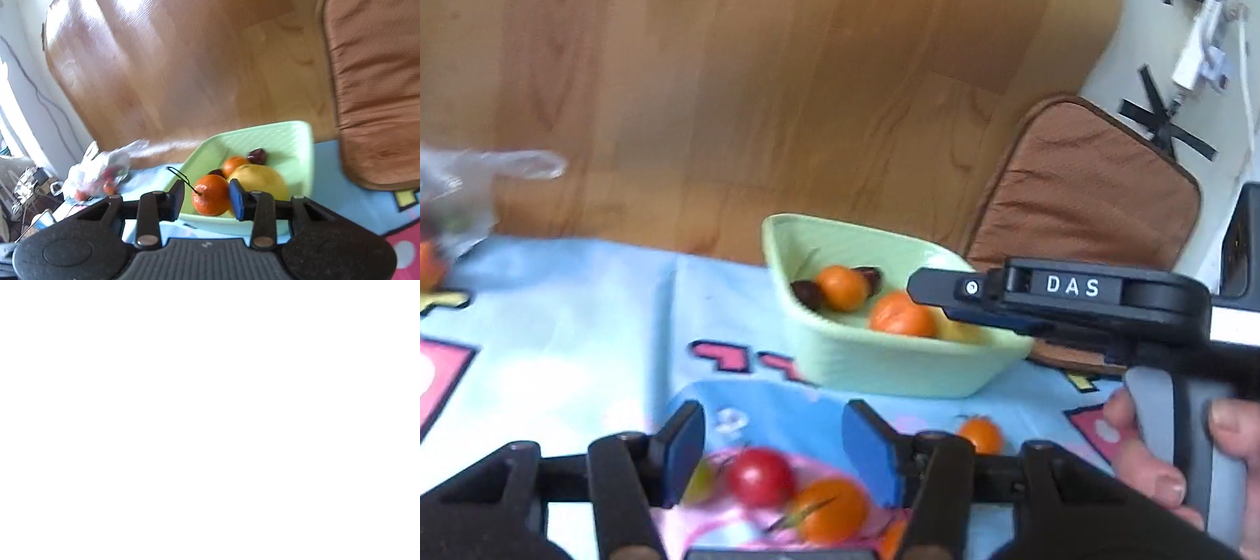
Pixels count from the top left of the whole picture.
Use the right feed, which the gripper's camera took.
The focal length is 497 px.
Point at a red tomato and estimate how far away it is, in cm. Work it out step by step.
Position in the image: (761, 475)
Endpoints: (726, 479), (796, 479)
Span in pixels = 796 - 726 = 70 px
Actual span ≈ 3.0 cm
Distance = focal length * actual span / span in pixels = 497 * 3.0 / 70 = 21.3 cm
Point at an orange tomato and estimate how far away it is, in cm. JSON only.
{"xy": [832, 509], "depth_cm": 18.8}
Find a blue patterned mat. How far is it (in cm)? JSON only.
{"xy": [555, 319], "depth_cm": 28.2}
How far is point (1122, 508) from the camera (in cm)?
6.1
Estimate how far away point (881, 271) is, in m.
0.407
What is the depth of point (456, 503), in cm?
6.9
